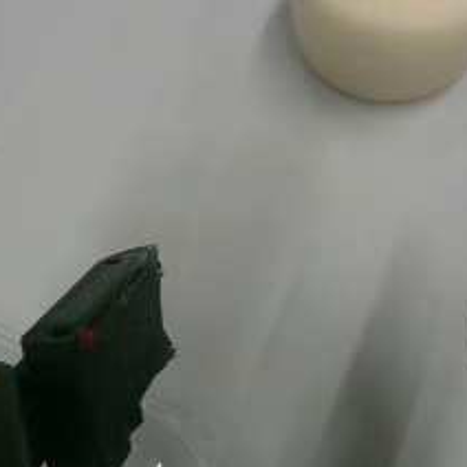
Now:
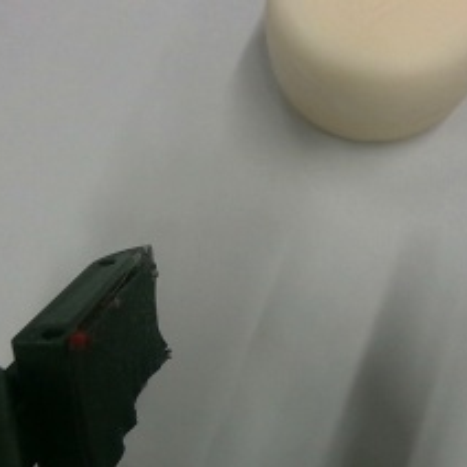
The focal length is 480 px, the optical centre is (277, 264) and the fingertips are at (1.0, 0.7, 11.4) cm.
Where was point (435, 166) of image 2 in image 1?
[444, 128]
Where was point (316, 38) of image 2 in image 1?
out of view
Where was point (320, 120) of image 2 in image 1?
[337, 79]
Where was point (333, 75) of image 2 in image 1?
[353, 30]
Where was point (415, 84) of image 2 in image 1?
[429, 40]
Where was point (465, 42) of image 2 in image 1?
out of view
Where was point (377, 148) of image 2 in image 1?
[391, 110]
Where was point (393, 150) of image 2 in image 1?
[405, 112]
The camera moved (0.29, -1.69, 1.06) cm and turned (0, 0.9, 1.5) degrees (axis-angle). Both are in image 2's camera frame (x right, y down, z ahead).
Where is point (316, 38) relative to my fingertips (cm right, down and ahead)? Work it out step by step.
In image 1: out of view, so can't triangulate
Depth ≈ 12.0 cm
Right of the camera = (x − centre x) × depth ÷ focal length = (316 − 277) × 12.0 ÷ 480 = 1.0 cm
Down from the camera = (y − centre y) × depth ÷ focal length = (38 − 264) × 12.0 ÷ 480 = -5.7 cm
Offset = (right, down, depth) − fingertips = (1.0, -5.7, 12.0) − (1.0, 0.7, 11.4) = (0.0, -6.4, 0.6) cm
Between the fingers? no
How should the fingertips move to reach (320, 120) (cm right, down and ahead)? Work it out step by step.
In image 1: (337, 79)
Lens distortion: small
Corrected for the turn = (337, 79) rotated by (0, -0.9, -1.5) degrees = (325, 78)
Parallax in y = 78 − 120 = -42 px
Pixels from centre = 78 − 264 = -186 px
Depth = (focal length × move down − pixels from centre × move ahead) ÷ parallax = (480 × (-1.69) − (-186) × 1.06) ÷ (-42) = (-811.2 − (-197.16)) ÷ (-42) = -614.04 ÷ (-42) = 14.6 cm
Right of the camera = (x − centre x) × depth ÷ focal length = (320 − 277) × 14.6 ÷ 480 = 1.3 cm
Down from the camera = (y − centre y) × depth ÷ focal length = (120 − 264) × 14.6 ÷ 480 = -4.4 cm
Offset = (right, down, depth) − fingertips = (1.3, -4.4, 14.6) − (1.0, 0.7, 11.4) = (0.3, -5.1, 3.2) cm
Between the fingers? no
